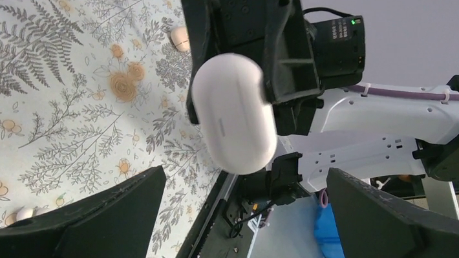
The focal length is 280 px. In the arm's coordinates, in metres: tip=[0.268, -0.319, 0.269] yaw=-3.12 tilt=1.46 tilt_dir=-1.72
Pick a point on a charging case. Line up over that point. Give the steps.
Charging case: at (234, 111)
Where the gripper would land: (31, 225)
Error right in the image ≈ -0.022 m, ignoring height (the point only appears right of the landing spot because of the viewpoint)
Error up in the image ≈ 0.024 m
Image right, in the arm's axes = (cos(yaw), sin(yaw)) = (cos(-3.12), sin(-3.12)) = (-1.000, -0.022)
Image up, in the arm's axes = (-sin(yaw), cos(yaw)) = (0.022, -1.000)
Move = error right × image right + error up × image up = -0.022 × (-1.000, -0.022) + 0.024 × (0.022, -1.000) = (0.023, -0.024) m
Goal = tip + move = (0.268, -0.319) + (0.023, -0.024) = (0.291, -0.343) m
Distance to move = √(0.023² + (-0.024)²) = 0.033 m
Lined up to begin with (within 0.02 m)? 0.033 ≥ 0.02, so no
